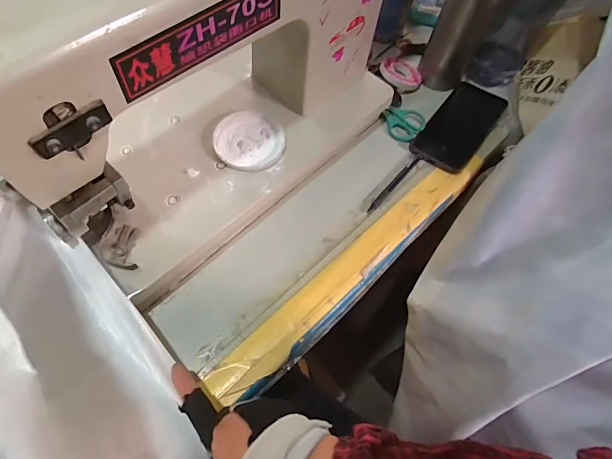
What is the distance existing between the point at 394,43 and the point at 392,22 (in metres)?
0.041

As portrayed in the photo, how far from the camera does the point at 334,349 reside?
1.106 m

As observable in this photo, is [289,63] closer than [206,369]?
No

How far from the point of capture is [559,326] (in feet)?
1.843

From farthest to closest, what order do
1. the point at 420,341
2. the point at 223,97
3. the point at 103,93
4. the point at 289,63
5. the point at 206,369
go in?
the point at 420,341, the point at 223,97, the point at 289,63, the point at 206,369, the point at 103,93

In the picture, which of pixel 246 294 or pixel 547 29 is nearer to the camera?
pixel 246 294

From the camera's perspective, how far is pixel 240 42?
34.5 cm

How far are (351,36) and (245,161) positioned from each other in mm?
198

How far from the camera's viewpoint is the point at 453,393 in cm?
69.3

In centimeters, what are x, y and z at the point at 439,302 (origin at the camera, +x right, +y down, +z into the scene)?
(20.5, 11.3, 65.1)

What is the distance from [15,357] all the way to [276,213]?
349 mm

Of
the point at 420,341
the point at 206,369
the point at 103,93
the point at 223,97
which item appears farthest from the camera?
the point at 420,341

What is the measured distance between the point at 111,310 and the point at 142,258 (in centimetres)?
6.3

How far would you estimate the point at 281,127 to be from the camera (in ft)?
1.681

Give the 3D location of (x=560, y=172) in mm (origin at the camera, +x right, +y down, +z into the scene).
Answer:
(334, -77, 559)

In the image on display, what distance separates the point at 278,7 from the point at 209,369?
37.3 cm

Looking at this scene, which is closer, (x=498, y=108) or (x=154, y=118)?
(x=154, y=118)

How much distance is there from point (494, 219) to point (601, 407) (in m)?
0.312

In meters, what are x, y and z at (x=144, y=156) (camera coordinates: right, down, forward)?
(-0.207, -0.093, 0.476)

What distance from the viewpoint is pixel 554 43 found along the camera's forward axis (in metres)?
0.598

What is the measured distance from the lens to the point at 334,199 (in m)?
0.536

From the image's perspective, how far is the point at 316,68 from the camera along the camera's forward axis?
1.524ft

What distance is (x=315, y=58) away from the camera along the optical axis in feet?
1.474
